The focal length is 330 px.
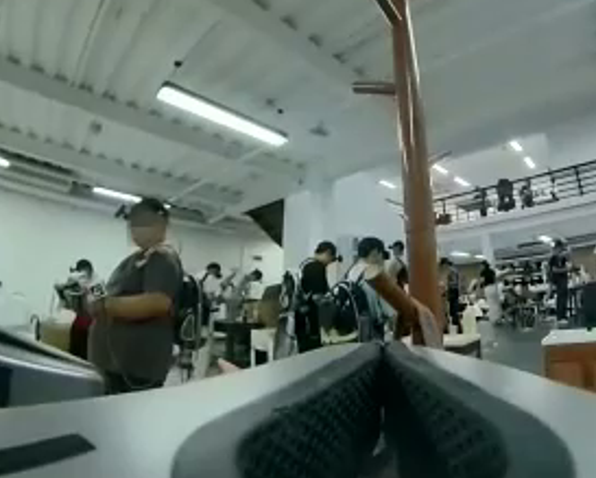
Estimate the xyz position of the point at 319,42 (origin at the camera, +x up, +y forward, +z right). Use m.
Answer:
(1.541, 2.326, 0.116)

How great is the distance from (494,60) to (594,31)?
91.4 centimetres

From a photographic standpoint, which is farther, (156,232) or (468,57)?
(468,57)

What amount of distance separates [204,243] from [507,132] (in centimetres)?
534.8

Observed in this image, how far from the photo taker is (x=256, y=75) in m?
2.81

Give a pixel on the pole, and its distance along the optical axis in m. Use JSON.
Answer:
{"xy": [409, 145], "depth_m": 0.363}

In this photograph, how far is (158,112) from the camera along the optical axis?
3580mm

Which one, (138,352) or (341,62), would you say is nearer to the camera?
(138,352)

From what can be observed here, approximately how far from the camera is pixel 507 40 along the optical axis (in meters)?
1.95

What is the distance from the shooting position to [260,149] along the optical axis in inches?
159.02

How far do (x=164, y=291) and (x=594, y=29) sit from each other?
3.51 m

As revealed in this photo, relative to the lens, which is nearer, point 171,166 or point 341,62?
point 341,62

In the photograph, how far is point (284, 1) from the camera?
1.94 metres

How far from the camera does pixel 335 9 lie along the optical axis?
1974 millimetres

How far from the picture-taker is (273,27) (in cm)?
207.6

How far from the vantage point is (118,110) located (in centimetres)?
339.9

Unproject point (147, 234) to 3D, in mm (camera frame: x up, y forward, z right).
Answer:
(7, 1835, -831)

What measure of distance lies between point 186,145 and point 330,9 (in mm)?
2521
